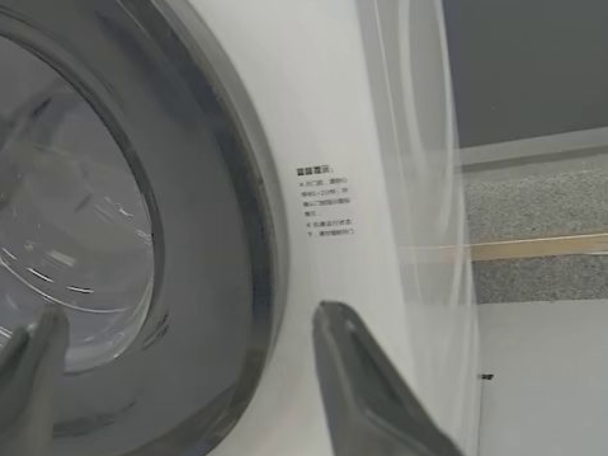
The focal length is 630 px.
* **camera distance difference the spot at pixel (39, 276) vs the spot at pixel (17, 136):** 2.7 in.
